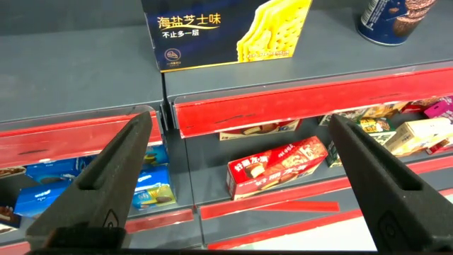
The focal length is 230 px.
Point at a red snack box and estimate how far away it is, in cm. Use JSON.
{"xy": [274, 166], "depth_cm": 48.3}
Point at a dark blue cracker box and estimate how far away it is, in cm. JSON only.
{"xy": [37, 197], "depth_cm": 41.6}
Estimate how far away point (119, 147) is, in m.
0.088
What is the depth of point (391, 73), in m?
0.253
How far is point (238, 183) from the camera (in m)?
0.467
